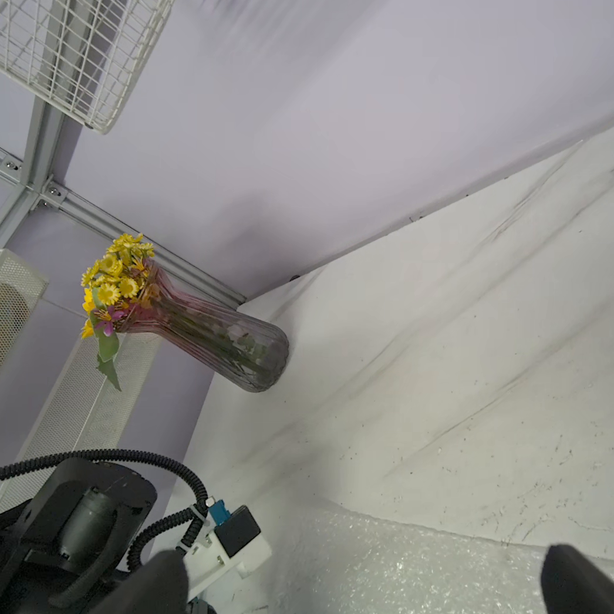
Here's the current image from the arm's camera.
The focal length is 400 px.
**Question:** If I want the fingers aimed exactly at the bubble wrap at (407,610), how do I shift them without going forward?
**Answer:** 37 millimeters to the right and 222 millimeters down.

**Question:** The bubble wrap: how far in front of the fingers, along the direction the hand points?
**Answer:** 128 millimeters.

